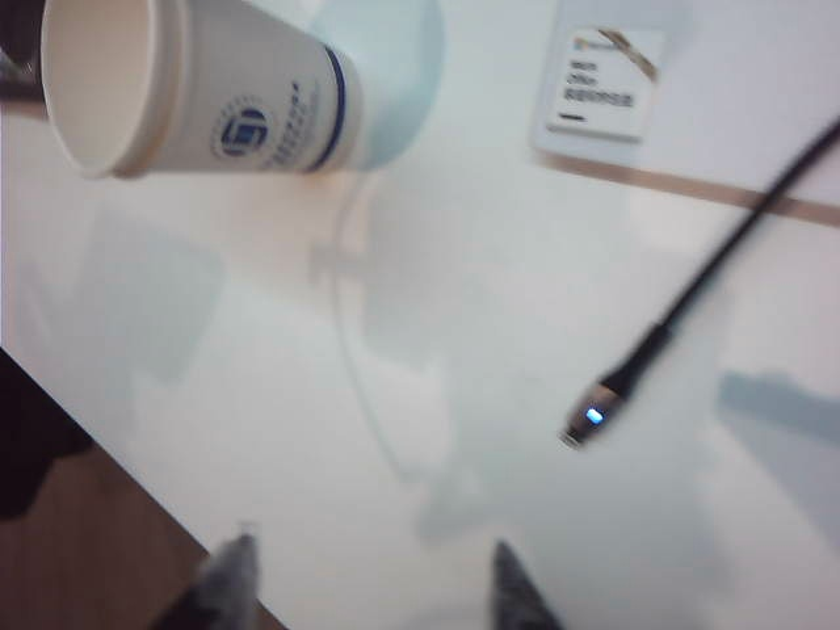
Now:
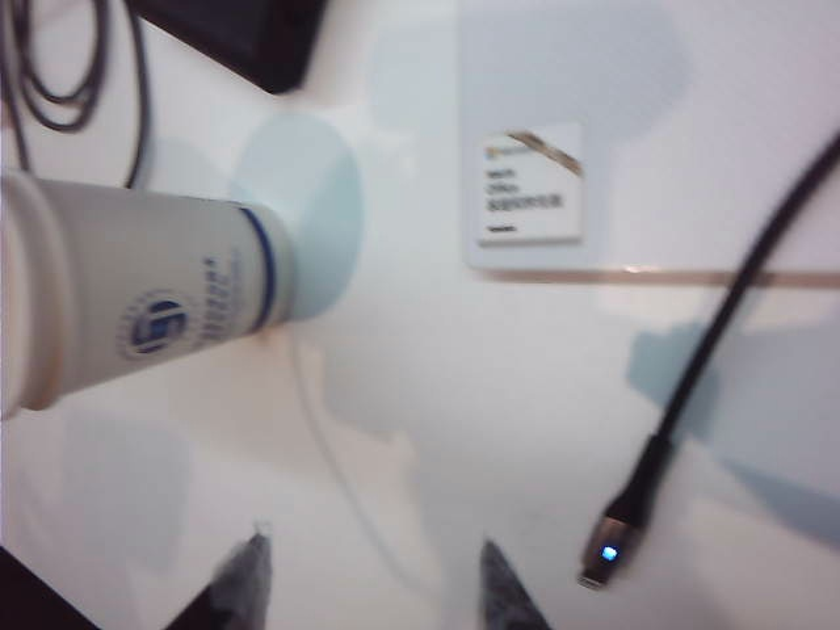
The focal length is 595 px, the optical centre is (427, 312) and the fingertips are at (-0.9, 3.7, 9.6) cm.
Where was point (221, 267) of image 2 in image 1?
[303, 95]
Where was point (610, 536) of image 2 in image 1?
[599, 400]
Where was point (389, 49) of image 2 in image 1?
out of view
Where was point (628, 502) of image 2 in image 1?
[621, 376]
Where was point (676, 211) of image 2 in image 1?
[729, 132]
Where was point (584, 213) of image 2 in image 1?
[650, 117]
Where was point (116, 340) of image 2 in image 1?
[211, 132]
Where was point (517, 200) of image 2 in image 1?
[593, 93]
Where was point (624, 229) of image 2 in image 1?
[680, 138]
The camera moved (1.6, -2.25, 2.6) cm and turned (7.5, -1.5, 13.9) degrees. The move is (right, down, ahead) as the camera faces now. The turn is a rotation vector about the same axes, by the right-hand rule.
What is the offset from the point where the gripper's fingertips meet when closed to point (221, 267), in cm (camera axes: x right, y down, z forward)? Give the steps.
Match in image 1: (303, 95)
Lens distortion: small
With the camera's turn undone = (303, 95) rotated by (-7.5, 1.5, -13.9) degrees = (286, 212)
Disparity in x = 286 - 221 = 65 px
Pixels from centre = 286 - 427 = -141 px
Depth = (focal length * move right - pixels from centre * move ahead) / disparity = (595 * 1.6 - (-141) * 2.6) / 65 = (952 - (-366.6)) / 65 = 1318.6 / 65 = 20.3 cm
Right of the camera = (x - centre x) * depth / focal length = (221 - 427) * 20.3 / 595 = -7.0 cm
Down from the camera = (y - centre y) * depth / focal length = (267 - 312) * 20.3 / 595 = -1.5 cm
Offset = (right, down, depth) - fingertips = (-7.0, -1.5, 20.3) - (-0.9, 3.7, 9.6) = (-6.1, -5.2, 10.7) cm
Between the fingers? no
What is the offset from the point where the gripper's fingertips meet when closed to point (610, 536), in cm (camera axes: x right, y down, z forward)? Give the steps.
Match in image 1: (599, 400)
Lens distortion: small
With the camera's turn undone = (599, 400) rotated by (-7.5, 1.5, -13.9) degrees = (646, 434)
Disparity in y = 434 - 536 = -102 px
Pixels from centre = 434 - 312 = 122 px
Depth = (focal length * move down - pixels from centre * move ahead) / disparity = (595 * (-2.25) - 122 * 2.6) / (-102) = (-1338.75 - 317.2) / (-102) = -1655.95 / (-102) = 16.2 cm
Right of the camera = (x - centre x) * depth / focal length = (610 - 427) * 16.2 / 595 = 5.0 cm
Down from the camera = (y - centre y) * depth / focal length = (536 - 312) * 16.2 / 595 = 6.1 cm
Offset = (right, down, depth) - fingertips = (5.0, 6.1, 16.2) - (-0.9, 3.7, 9.6) = (5.9, 2.4, 6.6) cm
Between the fingers? no
